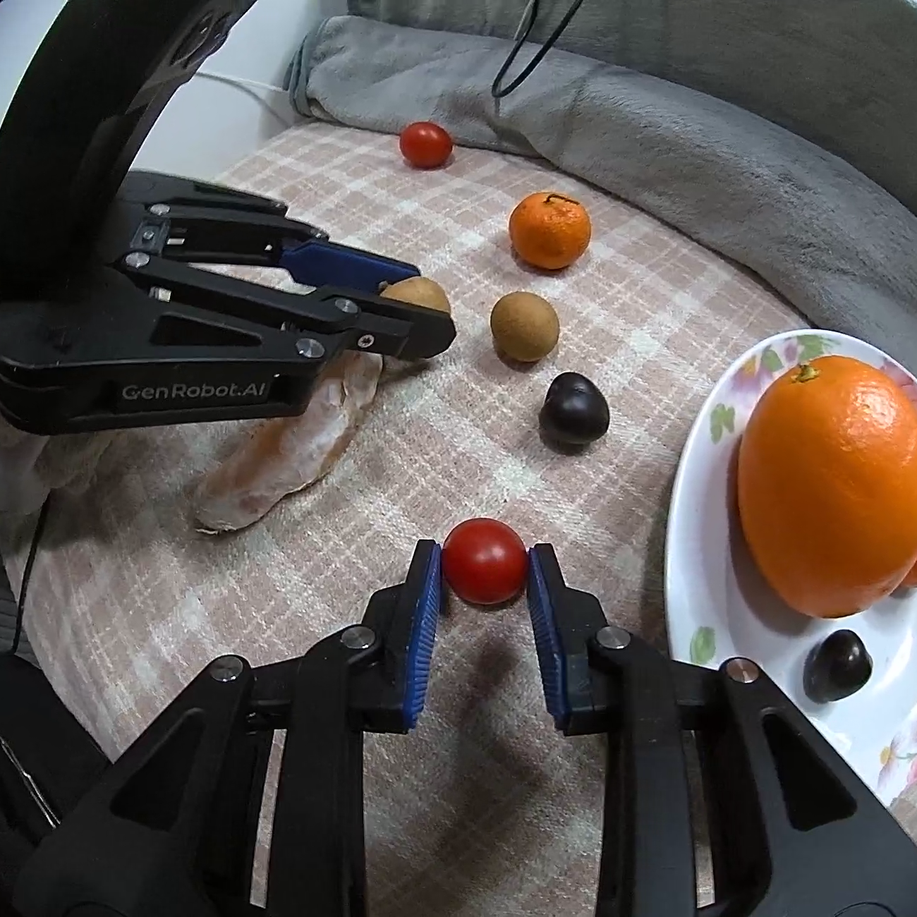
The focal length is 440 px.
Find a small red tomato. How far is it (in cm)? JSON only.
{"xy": [483, 570], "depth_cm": 11.4}
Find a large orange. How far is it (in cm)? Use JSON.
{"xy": [836, 485], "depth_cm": 7.4}
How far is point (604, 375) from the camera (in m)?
0.160
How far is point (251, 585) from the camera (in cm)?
13.0
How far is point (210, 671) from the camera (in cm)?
6.1
